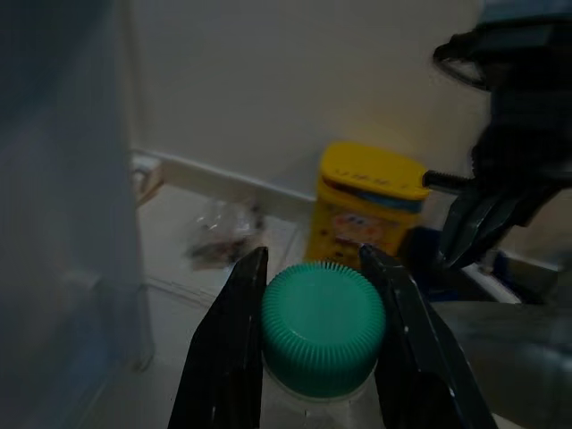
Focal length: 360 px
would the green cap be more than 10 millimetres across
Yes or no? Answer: Yes
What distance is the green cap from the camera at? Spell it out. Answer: Seventy-one millimetres
